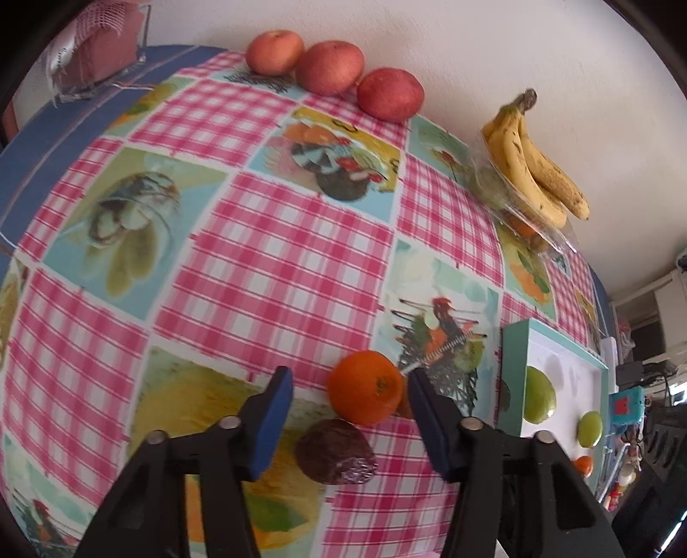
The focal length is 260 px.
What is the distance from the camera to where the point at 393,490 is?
0.131 metres

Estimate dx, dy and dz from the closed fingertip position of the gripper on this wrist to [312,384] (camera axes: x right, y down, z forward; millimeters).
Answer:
(-19, 10, 7)

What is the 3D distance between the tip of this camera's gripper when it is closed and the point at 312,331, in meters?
0.032

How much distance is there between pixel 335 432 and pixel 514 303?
0.208m

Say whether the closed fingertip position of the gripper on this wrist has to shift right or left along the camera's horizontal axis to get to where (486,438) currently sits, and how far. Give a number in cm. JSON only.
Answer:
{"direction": "right", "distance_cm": 4.3}

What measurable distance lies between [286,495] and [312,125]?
0.274 m

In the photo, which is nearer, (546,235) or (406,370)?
(406,370)

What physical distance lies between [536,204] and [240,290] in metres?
0.286

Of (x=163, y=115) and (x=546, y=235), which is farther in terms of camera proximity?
(x=546, y=235)

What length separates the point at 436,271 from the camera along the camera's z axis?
0.193m

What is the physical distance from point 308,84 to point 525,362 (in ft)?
1.119

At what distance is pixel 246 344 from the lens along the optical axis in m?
0.131

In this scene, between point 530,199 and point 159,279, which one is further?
point 530,199

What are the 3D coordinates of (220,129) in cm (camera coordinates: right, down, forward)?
(-10.3, -14.0, 16.2)

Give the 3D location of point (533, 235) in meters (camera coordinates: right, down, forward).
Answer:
(0.236, -0.085, 0.268)

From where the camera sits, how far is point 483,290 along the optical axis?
20.8 cm

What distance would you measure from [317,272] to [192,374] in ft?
0.305

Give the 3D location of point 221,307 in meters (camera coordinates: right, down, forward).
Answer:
(-0.068, 0.003, 0.131)

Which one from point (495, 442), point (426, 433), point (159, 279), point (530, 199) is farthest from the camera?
point (530, 199)

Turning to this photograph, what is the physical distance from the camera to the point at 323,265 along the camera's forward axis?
0.530 ft

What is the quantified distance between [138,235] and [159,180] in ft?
0.148

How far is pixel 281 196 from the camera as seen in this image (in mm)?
164

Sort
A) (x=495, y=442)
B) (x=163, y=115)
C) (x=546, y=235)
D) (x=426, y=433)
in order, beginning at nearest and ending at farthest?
(x=495, y=442)
(x=426, y=433)
(x=163, y=115)
(x=546, y=235)

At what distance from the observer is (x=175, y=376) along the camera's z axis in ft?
0.362

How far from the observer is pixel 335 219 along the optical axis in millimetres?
174

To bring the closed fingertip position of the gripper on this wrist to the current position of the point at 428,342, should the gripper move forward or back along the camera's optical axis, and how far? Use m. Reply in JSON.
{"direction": "forward", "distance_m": 0.043}

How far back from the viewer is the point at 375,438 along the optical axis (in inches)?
5.49
